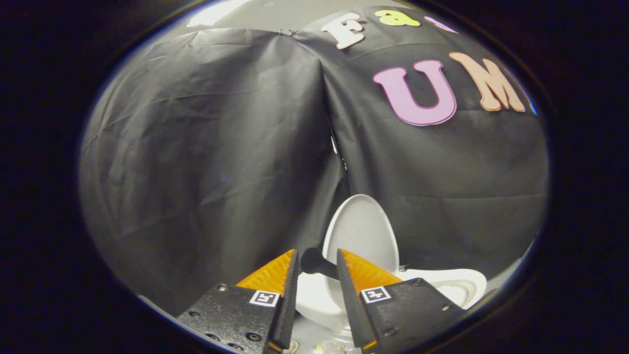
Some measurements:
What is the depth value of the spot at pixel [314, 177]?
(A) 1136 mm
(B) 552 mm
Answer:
B
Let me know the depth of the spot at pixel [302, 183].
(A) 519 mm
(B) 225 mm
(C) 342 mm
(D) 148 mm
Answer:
A
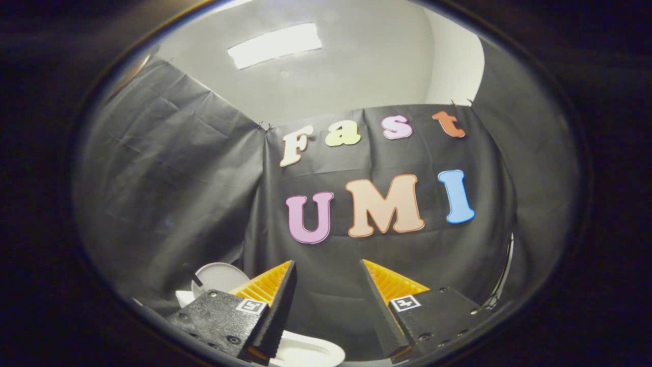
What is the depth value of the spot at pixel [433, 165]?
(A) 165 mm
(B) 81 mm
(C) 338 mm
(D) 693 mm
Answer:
D
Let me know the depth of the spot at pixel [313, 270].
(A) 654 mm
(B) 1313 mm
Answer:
A
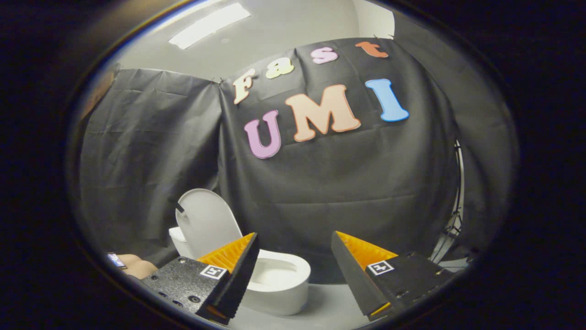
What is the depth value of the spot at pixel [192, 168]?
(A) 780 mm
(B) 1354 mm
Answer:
A
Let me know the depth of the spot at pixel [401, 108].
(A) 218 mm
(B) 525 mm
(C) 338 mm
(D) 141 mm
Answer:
B
